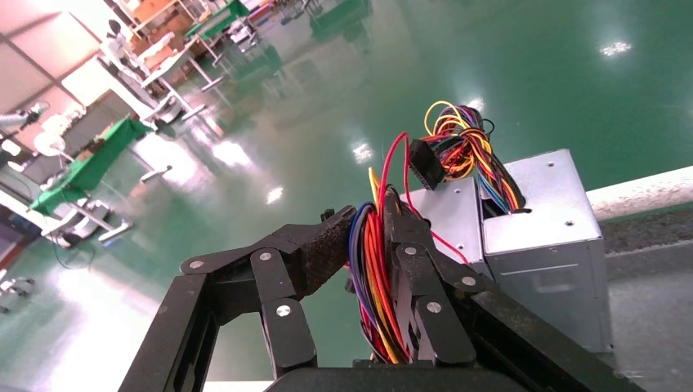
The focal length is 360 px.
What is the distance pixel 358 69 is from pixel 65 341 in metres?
3.138

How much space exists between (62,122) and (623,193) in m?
7.417

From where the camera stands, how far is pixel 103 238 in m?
3.528

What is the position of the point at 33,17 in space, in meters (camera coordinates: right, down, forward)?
(-5.690, -3.282, 6.380)

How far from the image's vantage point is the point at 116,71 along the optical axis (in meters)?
5.083

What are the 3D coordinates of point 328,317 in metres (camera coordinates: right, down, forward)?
(-0.087, 0.474, 1.433)

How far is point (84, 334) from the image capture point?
8.068ft

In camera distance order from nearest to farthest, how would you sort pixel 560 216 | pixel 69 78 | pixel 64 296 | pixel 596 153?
1. pixel 560 216
2. pixel 596 153
3. pixel 64 296
4. pixel 69 78

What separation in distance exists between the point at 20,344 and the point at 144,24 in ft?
21.928

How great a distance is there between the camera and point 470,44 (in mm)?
2545

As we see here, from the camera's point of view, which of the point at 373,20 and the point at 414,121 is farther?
the point at 373,20

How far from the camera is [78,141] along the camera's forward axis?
5.999m

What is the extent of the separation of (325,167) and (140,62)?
178.74 inches

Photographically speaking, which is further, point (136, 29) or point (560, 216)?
point (136, 29)

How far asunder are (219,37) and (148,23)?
4.541 ft

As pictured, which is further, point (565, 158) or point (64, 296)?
point (64, 296)

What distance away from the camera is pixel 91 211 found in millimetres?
3641

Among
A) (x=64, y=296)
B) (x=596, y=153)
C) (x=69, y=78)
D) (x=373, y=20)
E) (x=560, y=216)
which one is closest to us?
(x=560, y=216)

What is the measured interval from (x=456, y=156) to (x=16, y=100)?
811.3cm

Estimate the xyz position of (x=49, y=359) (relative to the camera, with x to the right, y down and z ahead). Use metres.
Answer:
(-2.098, 1.120, 2.468)

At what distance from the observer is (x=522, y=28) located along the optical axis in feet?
7.640

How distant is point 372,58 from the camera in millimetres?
3278

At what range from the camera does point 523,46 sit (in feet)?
7.225
